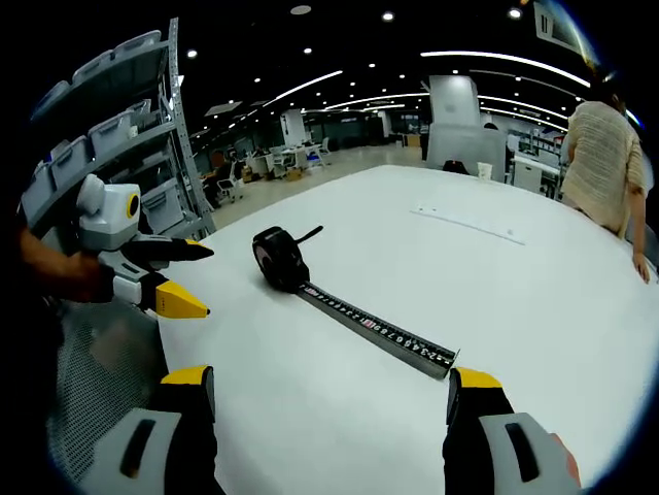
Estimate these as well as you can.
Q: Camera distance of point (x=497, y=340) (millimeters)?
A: The depth is 185 mm.
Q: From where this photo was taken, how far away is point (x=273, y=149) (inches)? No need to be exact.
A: Approximately 182 in.
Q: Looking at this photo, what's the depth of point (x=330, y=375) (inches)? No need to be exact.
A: I'd say 8 in.
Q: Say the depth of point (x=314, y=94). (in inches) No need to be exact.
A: That's 183 in.
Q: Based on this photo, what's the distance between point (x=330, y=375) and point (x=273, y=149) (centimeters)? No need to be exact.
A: Roughly 547 cm.
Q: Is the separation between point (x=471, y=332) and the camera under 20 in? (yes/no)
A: Yes.
